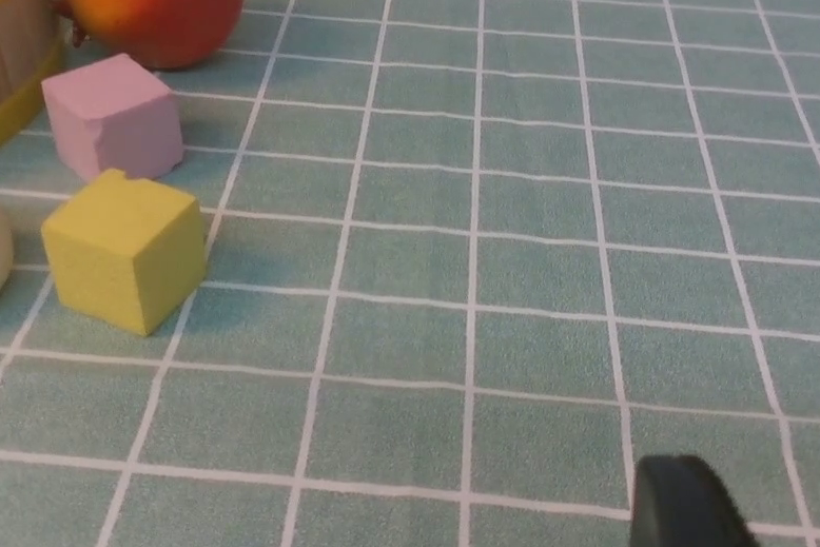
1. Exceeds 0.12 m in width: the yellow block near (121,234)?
No.
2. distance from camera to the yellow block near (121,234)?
Roughly 293 mm from the viewpoint.
